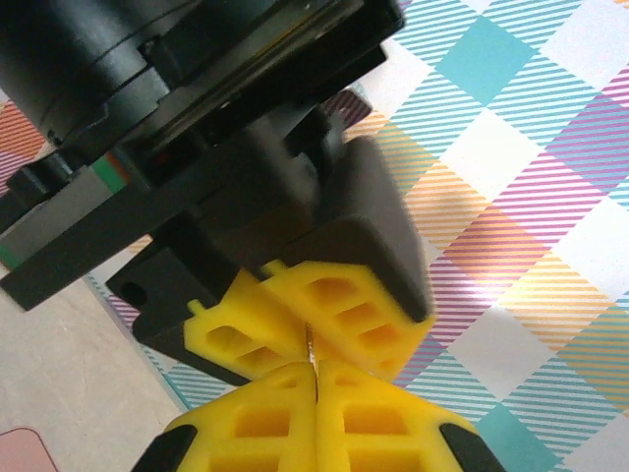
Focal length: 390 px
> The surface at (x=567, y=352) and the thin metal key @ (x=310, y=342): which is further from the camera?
surface at (x=567, y=352)
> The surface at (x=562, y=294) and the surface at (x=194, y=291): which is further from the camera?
surface at (x=562, y=294)
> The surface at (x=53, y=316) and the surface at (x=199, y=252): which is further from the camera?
surface at (x=53, y=316)
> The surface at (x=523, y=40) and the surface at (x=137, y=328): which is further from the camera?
surface at (x=523, y=40)
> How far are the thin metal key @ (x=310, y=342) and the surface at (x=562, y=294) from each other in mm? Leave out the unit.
482
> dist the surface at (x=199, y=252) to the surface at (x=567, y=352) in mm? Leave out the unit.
519
